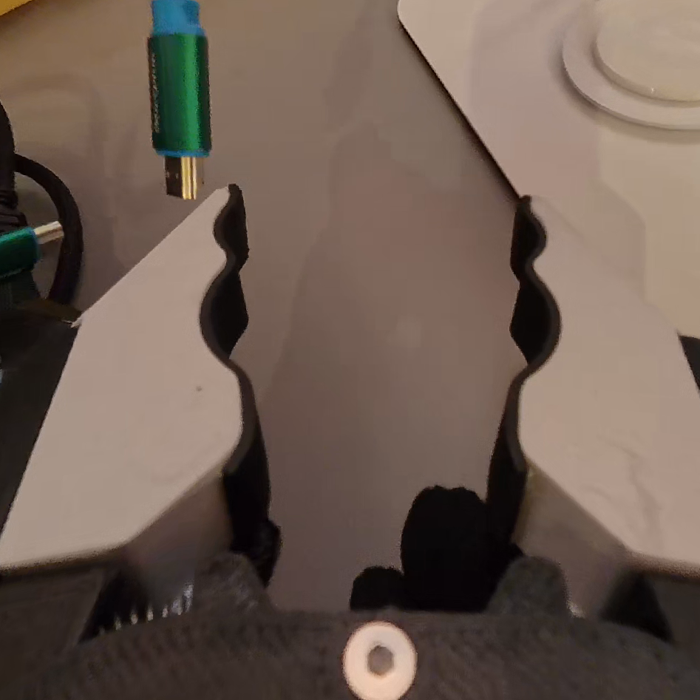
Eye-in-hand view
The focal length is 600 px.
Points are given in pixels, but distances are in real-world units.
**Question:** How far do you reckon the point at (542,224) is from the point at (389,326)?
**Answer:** Around 0.09 m.

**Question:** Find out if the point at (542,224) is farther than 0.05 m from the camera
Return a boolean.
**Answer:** True

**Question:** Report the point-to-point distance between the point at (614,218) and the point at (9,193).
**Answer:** Straight line: 0.21 m.

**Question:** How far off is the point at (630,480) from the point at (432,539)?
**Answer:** About 0.10 m.

